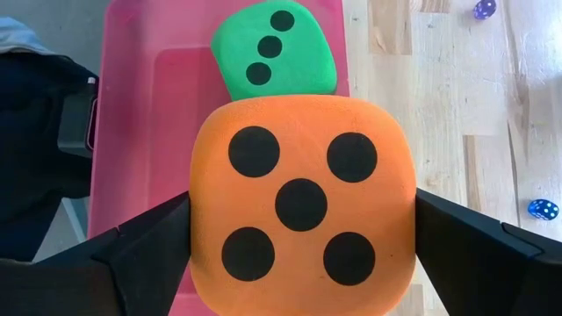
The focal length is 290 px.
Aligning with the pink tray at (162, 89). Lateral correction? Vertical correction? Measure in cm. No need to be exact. Go 12 cm left and 2 cm up.
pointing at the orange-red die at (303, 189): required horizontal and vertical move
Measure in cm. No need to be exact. 0 cm left and 1 cm up.
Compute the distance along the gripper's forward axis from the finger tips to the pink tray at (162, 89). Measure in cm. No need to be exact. Around 19 cm to go.
